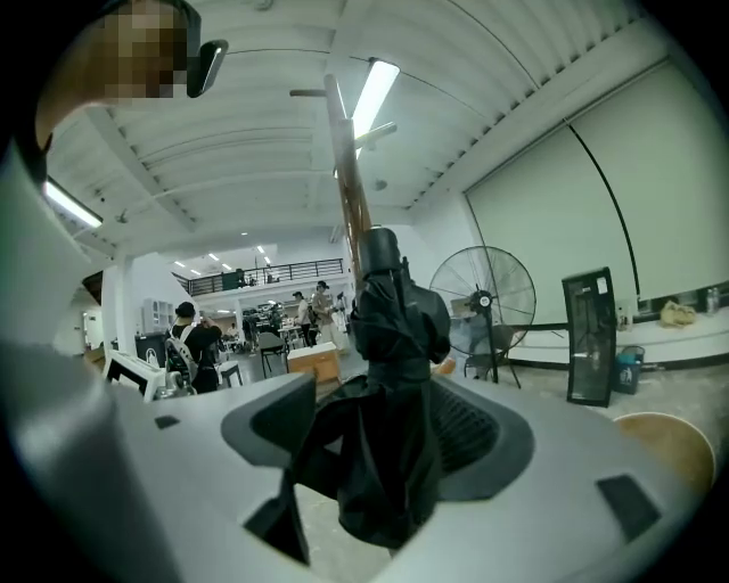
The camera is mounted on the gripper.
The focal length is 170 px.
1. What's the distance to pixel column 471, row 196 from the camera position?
90 in.
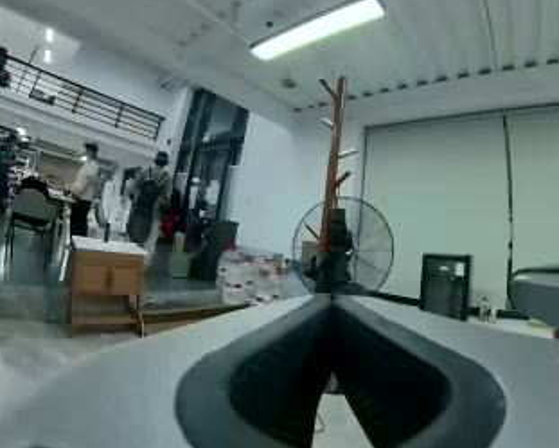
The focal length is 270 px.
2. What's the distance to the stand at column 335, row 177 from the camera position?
34 in.
